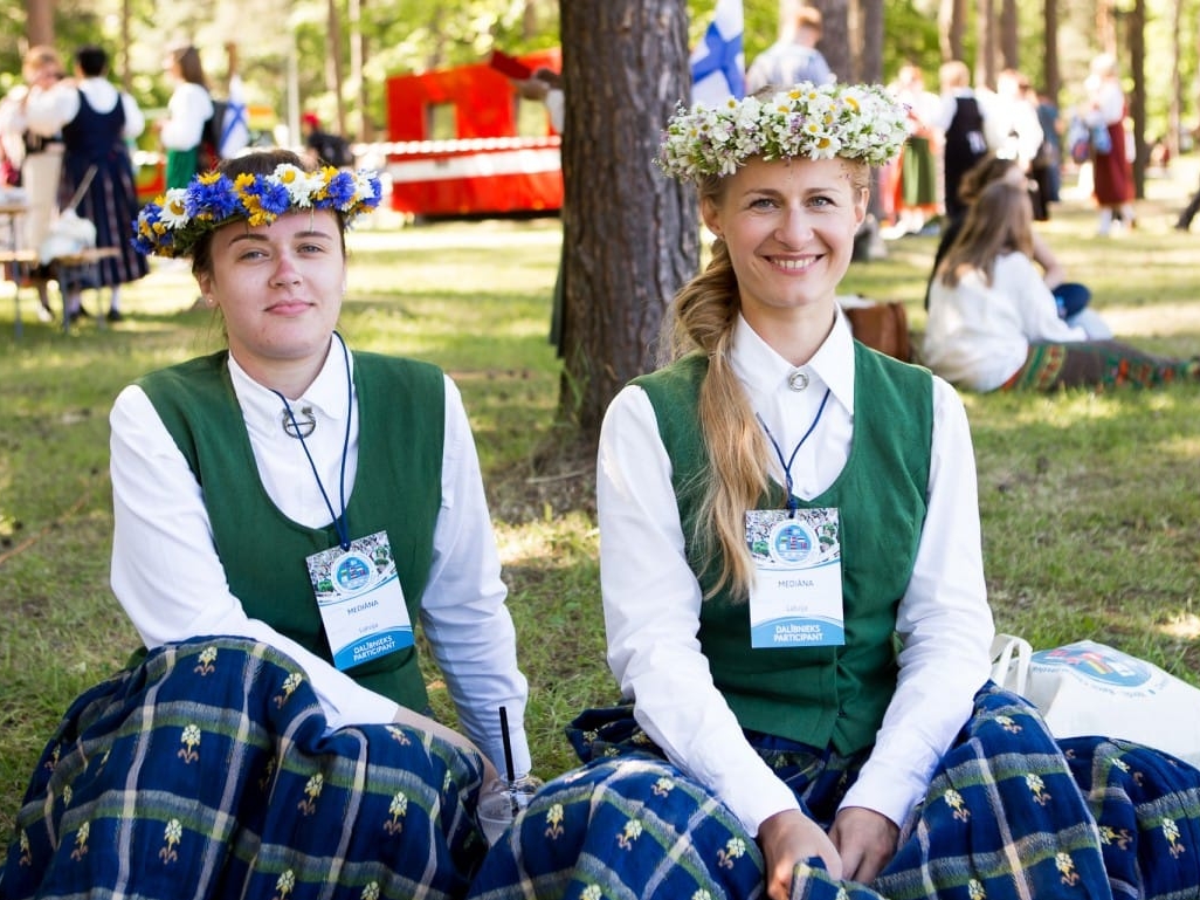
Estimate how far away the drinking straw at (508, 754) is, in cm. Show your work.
Endpoints: (502, 707), (513, 814)
Actual size ≈ 20.2 cm
Apparent size = √((513 − 502)² + (814 − 707)²) = 108 px
Focal length ≈ 1540 px
Depth = focal length × actual size ÷ apparent size = 1540 × 20.2 ÷ 108 = 288.0 cm
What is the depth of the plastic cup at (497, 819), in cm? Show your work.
Endpoints: (482, 793), (494, 843)
Actual size ≈ 8.3 cm
Apparent size = √((494 − 482)² + (843 − 793)²) = 51 px
Depth = focal length × actual size ÷ apparent size = 1540 × 8.3 ÷ 51 = 250.6 cm
